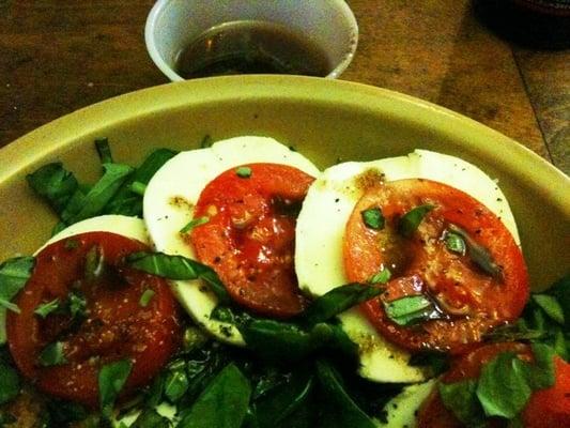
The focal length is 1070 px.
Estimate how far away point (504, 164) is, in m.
0.364
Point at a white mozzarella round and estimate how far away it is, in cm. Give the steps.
Position in the image: (332, 235)
Endpoints: (340, 317), (417, 150)
Size in pixels = √((417 - 340)² + (317 - 150)²) = 184 px
Physical size ≈ 5.8 cm
Depth = focal length · physical size / size in pixels = 1070 · 5.8 / 184 = 33.7 cm
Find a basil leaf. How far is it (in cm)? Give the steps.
Position in the image: (179, 270)
Endpoints: (129, 255), (229, 295)
Size in pixels = √((229 - 129)² + (295 - 255)²) = 108 px
Physical size ≈ 3.2 cm
Depth = focal length · physical size / size in pixels = 1070 · 3.2 / 108 = 31.7 cm
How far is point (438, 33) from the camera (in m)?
0.462
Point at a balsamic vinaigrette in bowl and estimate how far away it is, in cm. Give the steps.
Position in the image: (251, 51)
Endpoints: (181, 51), (325, 54)
Size in pixels = √((325 - 181)² + (54 - 51)²) = 144 px
Physical size ≈ 5.6 cm
Depth = focal length · physical size / size in pixels = 1070 · 5.6 / 144 = 41.6 cm
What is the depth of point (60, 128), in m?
0.361
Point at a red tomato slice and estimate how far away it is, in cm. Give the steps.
Position in the image: (436, 264)
Endpoints: (359, 202), (505, 322)
Size in pixels = √((505 - 359)² + (322 - 202)²) = 189 px
Physical size ≈ 5.8 cm
Depth = focal length · physical size / size in pixels = 1070 · 5.8 / 189 = 32.8 cm
